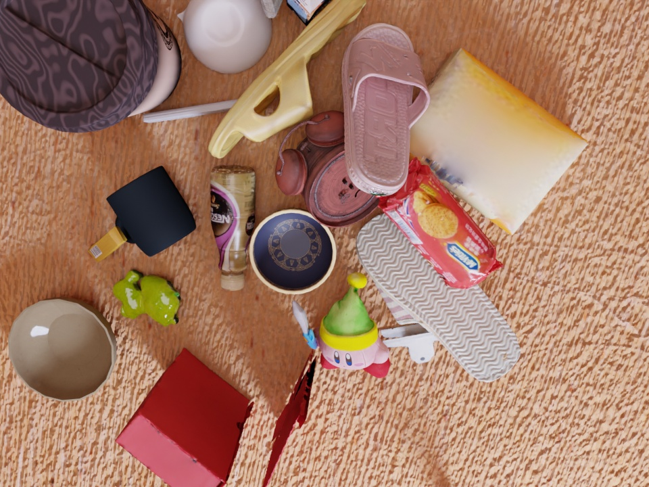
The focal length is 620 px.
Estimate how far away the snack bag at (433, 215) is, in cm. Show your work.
Endpoints: (409, 163), (499, 267)
Real size ≈ 16.8 cm
Size in the image = √((499 - 409)² + (267 - 163)²) = 138 px
Depth = focal length · real size / size in the image = 620 · 16.8 / 138 = 75.5 cm
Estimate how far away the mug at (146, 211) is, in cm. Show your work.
Endpoints: (131, 181), (170, 246)
Real size ≈ 10.1 cm
Size in the image = √((170 - 131)² + (246 - 181)²) = 76 px
Depth = focal length · real size / size in the image = 620 · 10.1 / 76 = 82.4 cm
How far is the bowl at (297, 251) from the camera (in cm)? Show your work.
Endpoints: (248, 251), (336, 251)
Real size ≈ 11.7 cm
Size in the image = 336 - 248 = 88 px
Depth = focal length · real size / size in the image = 620 · 11.7 / 88 = 82.4 cm
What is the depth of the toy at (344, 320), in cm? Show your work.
Endpoints: (350, 273), (382, 377)
Real size ≈ 14.5 cm
Size in the image = √((382 - 350)² + (377 - 273)²) = 109 px
Depth = focal length · real size / size in the image = 620 · 14.5 / 109 = 82.5 cm
